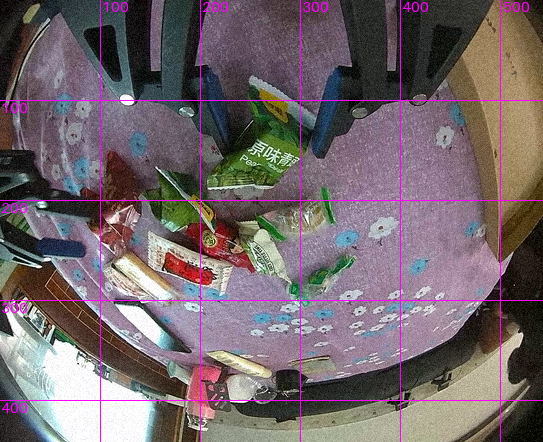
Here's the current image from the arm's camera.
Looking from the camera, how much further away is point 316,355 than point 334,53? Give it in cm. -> Just about 21.4 cm.
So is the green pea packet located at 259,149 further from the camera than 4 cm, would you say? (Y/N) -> Y
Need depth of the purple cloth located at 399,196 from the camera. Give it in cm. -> 14.2 cm from the camera.
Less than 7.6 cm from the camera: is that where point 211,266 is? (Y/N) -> N
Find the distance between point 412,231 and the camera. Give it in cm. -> I'd estimate 15.9 cm.
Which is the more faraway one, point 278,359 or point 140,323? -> The more distant is point 278,359.
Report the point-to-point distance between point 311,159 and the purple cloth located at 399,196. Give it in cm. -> About 7.8 cm, straight-line.
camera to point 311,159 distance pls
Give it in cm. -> About 13.1 cm.
